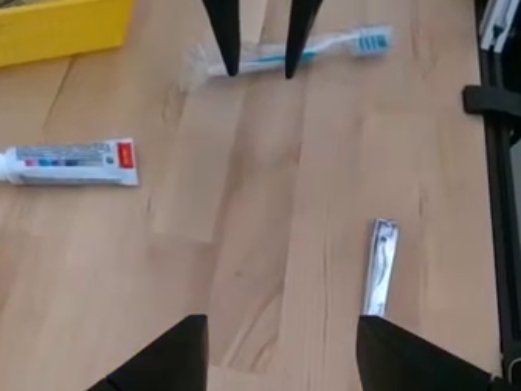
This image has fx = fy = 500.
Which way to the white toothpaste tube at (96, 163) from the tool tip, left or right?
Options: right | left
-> left
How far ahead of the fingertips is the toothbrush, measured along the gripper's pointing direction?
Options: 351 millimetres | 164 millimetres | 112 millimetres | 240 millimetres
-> 351 millimetres
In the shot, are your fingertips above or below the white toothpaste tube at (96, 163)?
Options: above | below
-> below
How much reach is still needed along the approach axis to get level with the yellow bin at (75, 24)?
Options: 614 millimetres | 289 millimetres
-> 289 millimetres
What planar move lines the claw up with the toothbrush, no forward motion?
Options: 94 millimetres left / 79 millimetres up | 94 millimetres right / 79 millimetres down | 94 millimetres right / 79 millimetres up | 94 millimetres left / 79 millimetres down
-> 94 millimetres right / 79 millimetres up
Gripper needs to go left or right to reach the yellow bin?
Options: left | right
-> left
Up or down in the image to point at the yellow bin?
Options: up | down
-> up
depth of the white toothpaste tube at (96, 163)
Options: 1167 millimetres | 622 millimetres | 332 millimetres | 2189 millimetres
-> 332 millimetres
